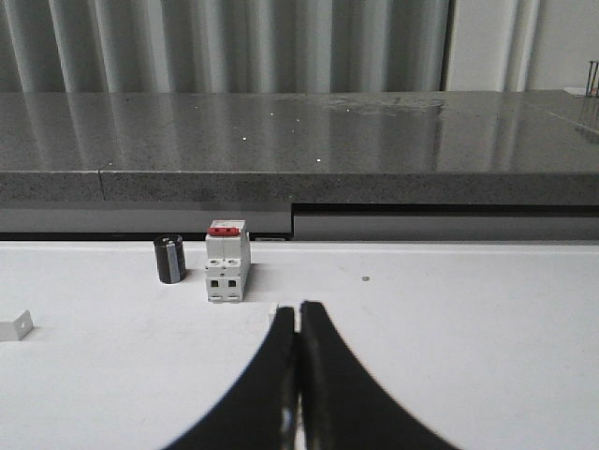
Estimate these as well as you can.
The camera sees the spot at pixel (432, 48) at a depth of 104.4 centimetres.
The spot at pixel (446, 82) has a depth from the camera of 108.6 centimetres.
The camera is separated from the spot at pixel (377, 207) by 58.3 centimetres.
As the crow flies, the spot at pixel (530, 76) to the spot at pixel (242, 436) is 120.0 centimetres.
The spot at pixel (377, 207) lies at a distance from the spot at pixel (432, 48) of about 62.2 centimetres.
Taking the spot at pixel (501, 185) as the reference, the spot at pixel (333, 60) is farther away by 48.5 centimetres.
